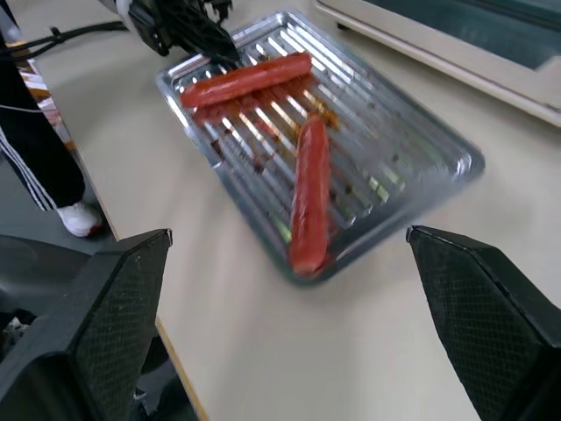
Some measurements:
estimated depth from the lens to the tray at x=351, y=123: 26.7 cm.
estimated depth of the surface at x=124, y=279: 7.1 cm.
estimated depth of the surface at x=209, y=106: 29.4 cm.
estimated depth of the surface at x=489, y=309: 6.7 cm.
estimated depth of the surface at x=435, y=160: 23.5 cm.
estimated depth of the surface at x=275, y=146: 26.2 cm.
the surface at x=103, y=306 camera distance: 6.2 cm.
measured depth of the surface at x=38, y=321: 6.1 cm.
